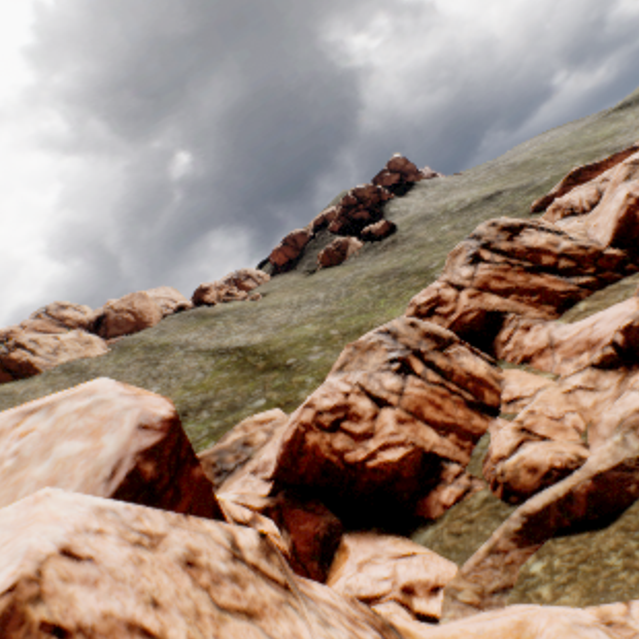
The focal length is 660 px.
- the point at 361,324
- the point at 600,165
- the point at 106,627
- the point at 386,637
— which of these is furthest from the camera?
the point at 600,165

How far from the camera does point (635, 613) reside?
16.0 metres

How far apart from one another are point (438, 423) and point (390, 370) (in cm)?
401

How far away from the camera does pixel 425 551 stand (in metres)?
29.4

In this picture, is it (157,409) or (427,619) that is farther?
(427,619)

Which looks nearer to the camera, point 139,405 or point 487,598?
point 139,405

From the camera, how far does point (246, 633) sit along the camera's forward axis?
9442 mm

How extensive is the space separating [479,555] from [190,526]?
18542mm

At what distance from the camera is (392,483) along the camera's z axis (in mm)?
33027

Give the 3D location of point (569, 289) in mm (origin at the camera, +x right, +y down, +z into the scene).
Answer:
(17859, -2273, 45894)

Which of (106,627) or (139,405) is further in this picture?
(139,405)

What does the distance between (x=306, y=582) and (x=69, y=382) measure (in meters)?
70.8

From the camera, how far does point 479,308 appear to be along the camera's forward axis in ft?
152

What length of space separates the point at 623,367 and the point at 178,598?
98.0 ft

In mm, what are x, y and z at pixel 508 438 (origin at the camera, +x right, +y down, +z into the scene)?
(9159, 5506, 32213)

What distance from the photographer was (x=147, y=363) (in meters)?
77.5

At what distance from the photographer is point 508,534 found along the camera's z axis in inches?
1068

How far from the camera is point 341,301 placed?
76.2m

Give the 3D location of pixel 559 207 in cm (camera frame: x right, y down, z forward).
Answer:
(2342, -1104, 6181)

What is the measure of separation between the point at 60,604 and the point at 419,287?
61.3 meters

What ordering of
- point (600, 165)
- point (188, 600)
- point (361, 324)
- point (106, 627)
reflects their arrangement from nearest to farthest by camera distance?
point (106, 627) → point (188, 600) → point (361, 324) → point (600, 165)

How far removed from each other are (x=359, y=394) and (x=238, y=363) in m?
32.0

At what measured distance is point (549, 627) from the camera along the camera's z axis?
14557mm
